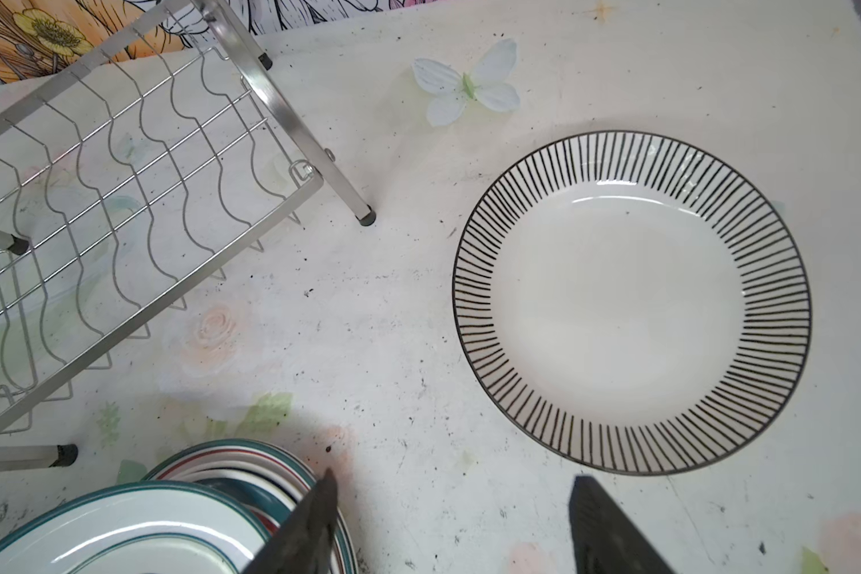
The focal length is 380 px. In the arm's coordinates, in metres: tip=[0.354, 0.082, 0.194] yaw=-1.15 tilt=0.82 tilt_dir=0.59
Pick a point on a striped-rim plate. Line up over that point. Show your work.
Striped-rim plate: pixel (631, 302)
Going straight down, the gripper lands at: (497, 449)
Error right in the image ≈ 0.095 m
Error up in the image ≈ 0.088 m
Image right, in the arm's axes = (cos(yaw), sin(yaw)) = (cos(-1.15), sin(-1.15)) = (0.408, -0.913)
Image up, in the arm's axes = (-sin(yaw), cos(yaw)) = (0.913, 0.408)
Move = error right × image right + error up × image up = 0.095 × (0.408, -0.913) + 0.088 × (0.913, 0.408) = (0.119, -0.051) m
Goal = tip + move = (0.354, 0.082) + (0.119, -0.051) = (0.473, 0.031) m
Distance to move = √(0.119² + (-0.051)²) = 0.129 m
Lined up before moving (within 0.02 m)? 0.129 ≥ 0.02, so no
